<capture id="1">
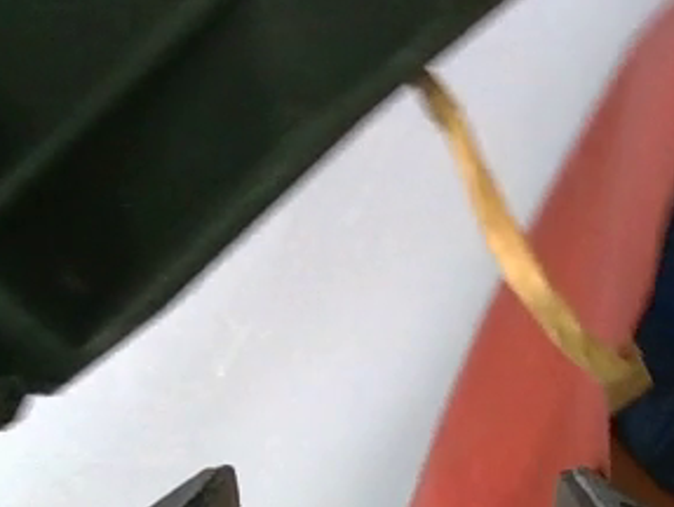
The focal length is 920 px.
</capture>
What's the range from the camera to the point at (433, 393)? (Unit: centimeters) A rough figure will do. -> 65
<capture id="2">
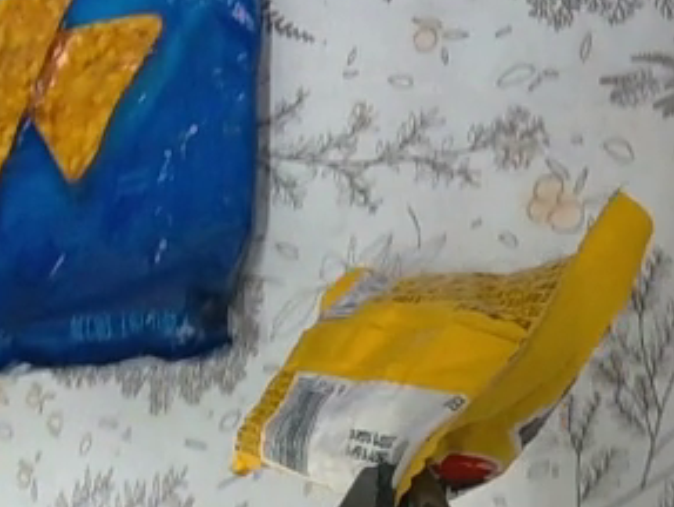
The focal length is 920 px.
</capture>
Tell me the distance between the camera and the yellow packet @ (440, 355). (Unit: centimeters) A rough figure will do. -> 14
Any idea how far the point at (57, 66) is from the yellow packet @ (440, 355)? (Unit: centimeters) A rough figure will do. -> 23
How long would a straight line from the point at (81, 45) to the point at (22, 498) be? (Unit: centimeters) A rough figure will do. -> 16
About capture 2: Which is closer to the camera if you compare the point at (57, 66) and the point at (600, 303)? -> point at (600, 303)
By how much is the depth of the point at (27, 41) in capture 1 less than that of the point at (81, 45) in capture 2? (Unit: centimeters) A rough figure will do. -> 20
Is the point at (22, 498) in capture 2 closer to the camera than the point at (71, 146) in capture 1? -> no
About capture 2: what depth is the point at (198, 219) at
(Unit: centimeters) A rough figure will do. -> 29
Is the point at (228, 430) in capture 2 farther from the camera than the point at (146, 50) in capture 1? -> yes
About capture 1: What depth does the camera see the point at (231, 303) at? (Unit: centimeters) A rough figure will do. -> 61
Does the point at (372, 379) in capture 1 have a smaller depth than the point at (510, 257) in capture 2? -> no
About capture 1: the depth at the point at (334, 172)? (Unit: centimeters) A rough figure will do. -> 60
